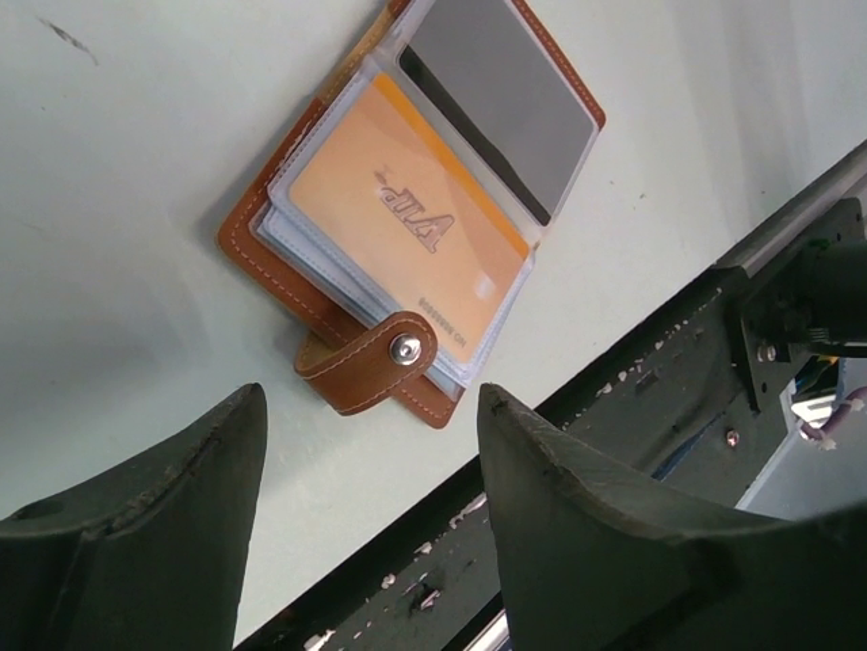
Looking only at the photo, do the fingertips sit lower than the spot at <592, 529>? nope
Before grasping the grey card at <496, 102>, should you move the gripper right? yep
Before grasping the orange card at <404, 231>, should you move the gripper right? yep
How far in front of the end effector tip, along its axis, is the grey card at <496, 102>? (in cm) 11.3 centimetres
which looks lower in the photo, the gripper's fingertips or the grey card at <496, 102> the gripper's fingertips
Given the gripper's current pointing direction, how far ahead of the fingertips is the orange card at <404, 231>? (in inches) 2.4 inches
